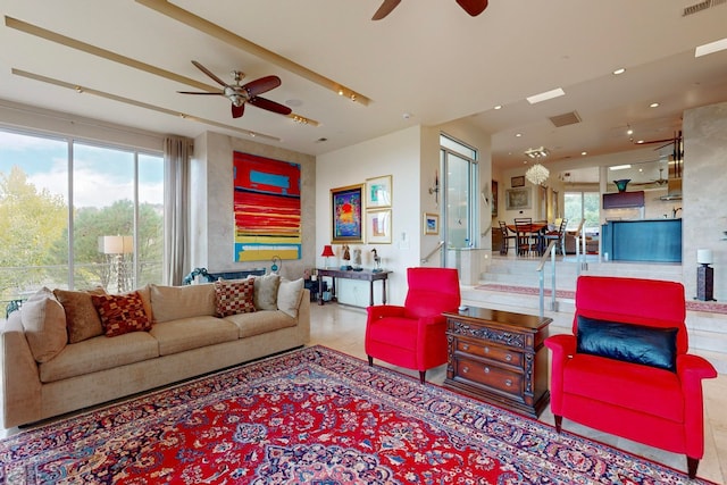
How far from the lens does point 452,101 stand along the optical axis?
15.2ft

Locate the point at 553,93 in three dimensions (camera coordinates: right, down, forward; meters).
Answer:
(2.97, -2.33, 5.25)

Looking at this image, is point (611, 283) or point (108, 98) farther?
point (108, 98)

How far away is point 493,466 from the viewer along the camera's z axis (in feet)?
6.53

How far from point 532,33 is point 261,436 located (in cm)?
404

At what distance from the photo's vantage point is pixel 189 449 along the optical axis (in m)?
2.16

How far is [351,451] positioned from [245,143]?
5.74 meters

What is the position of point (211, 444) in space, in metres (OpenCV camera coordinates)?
(-1.00, 1.33, 2.20)

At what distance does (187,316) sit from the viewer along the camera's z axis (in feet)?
12.2

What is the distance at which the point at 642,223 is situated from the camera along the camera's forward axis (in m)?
7.28

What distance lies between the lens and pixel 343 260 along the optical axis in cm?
698

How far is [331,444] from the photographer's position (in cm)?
220

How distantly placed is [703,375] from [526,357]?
0.97m

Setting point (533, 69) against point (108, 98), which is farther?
point (108, 98)

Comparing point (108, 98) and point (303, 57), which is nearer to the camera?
point (303, 57)

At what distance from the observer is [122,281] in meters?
5.63

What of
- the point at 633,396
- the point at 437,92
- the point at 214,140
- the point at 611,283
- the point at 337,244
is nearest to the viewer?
the point at 633,396

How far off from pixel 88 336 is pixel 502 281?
5984 millimetres

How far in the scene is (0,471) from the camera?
196 cm

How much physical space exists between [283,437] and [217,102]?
14.1 ft

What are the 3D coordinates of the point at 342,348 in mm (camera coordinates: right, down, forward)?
(-260, 1307, 4152)

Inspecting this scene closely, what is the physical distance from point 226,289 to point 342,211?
340cm

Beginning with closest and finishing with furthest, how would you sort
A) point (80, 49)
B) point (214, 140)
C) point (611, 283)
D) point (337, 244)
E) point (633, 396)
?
point (633, 396), point (611, 283), point (80, 49), point (214, 140), point (337, 244)
